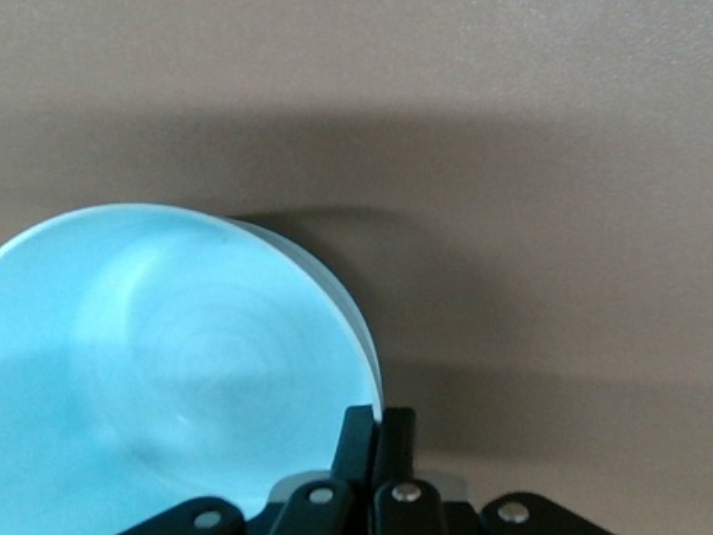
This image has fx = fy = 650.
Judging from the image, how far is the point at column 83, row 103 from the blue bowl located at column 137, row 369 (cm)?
roughly 7.9 cm
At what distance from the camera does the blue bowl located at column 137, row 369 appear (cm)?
roughly 20.5 cm
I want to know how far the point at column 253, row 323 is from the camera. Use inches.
roughly 7.7 in
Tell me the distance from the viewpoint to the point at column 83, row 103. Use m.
roughly 0.189 m
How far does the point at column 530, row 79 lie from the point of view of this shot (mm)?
roughly 164 mm
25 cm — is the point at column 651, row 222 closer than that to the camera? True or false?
true
